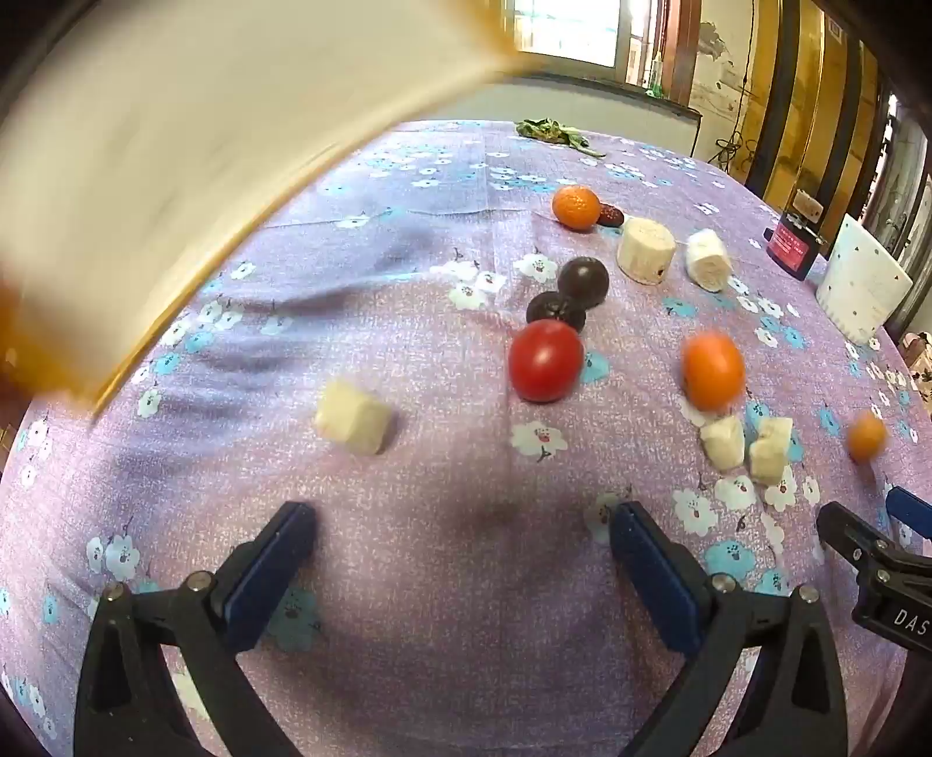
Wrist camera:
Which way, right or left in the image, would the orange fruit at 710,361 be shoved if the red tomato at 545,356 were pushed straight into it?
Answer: right
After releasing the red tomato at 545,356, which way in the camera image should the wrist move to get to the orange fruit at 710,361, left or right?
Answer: right
